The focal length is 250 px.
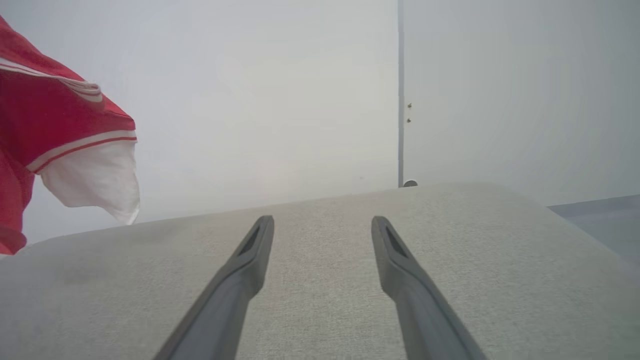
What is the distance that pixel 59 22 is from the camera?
1.605 ft

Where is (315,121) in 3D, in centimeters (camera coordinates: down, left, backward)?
(-14.4, 1.2, -62.1)

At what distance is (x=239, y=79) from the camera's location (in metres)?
0.567

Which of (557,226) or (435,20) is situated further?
(435,20)

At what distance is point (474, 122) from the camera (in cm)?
65.9

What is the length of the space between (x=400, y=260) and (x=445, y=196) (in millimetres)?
405

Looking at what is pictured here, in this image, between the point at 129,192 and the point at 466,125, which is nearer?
the point at 129,192

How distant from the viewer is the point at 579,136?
0.686 meters

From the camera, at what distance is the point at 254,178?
2.202 ft

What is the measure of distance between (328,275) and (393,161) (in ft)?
1.498

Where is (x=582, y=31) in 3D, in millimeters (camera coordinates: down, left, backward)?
(-370, -655, -576)

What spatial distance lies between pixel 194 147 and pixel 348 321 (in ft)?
1.850

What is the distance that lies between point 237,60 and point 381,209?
0.449 m

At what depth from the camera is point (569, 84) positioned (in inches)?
24.60

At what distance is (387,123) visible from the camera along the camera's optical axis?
63.3cm

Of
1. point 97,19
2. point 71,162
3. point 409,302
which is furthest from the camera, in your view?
point 97,19

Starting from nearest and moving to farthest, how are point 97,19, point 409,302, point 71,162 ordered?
point 409,302 → point 71,162 → point 97,19

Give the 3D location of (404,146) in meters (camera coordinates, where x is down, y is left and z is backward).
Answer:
(-0.091, -0.232, -0.678)

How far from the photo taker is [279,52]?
1.803 feet

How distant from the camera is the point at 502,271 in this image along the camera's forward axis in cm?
27.2

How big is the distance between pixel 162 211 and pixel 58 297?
1.243ft

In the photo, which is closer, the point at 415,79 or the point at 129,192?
the point at 129,192
